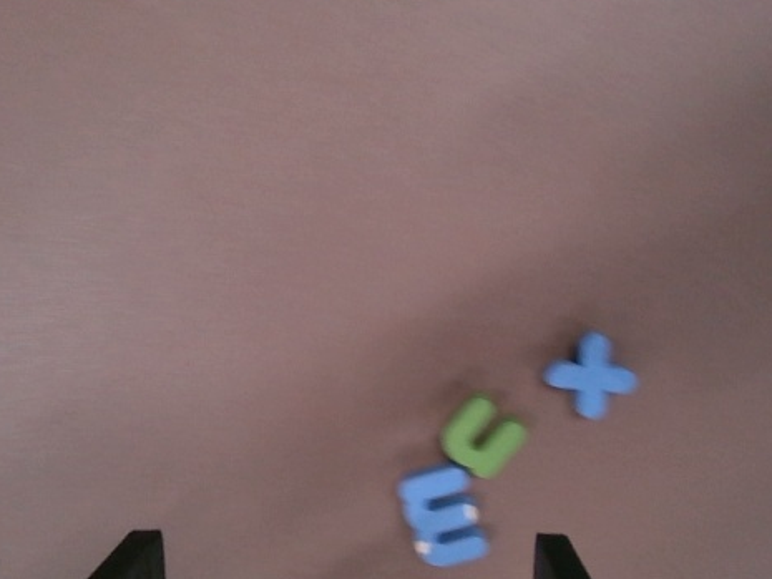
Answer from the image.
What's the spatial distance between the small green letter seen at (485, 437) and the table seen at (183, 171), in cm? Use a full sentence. A string stretched from the small green letter seen at (485, 437) to the table seen at (183, 171) would measure 13.9 centimeters.
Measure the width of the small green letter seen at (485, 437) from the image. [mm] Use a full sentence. A grasp on the small green letter seen at (485, 437) requires a jaw opening of about 26 millimeters.
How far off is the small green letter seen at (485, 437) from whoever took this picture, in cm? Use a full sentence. Along the camera's viewing axis, the small green letter seen at (485, 437) is 23.2 centimeters out.
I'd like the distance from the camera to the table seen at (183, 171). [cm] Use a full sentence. The range from the camera to the table seen at (183, 171) is 21.5 centimeters.
